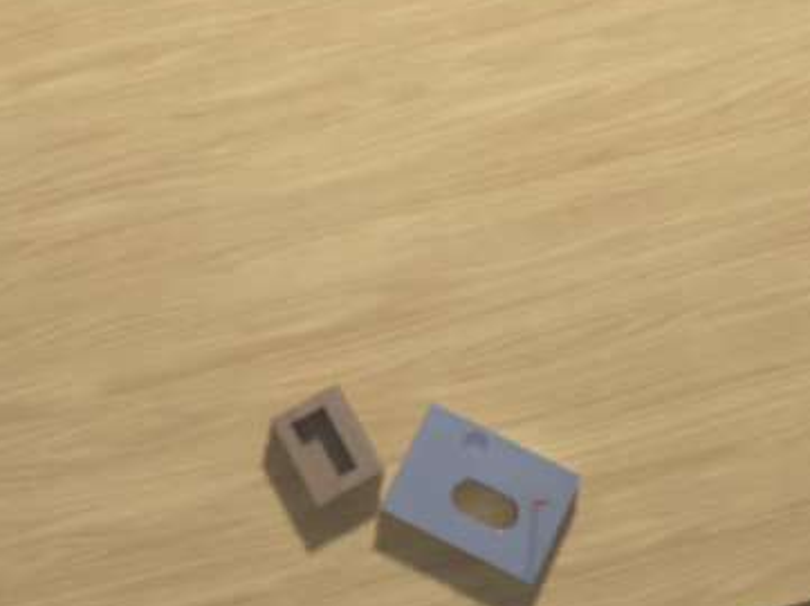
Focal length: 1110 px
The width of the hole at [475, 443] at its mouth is 0.019m.
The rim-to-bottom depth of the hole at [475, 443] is 0.005m.
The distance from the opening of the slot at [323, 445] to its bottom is 0.012m.
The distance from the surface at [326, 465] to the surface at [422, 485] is 0.076m.
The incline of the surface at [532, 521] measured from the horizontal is 0°.
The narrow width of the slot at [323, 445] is 0.029m.
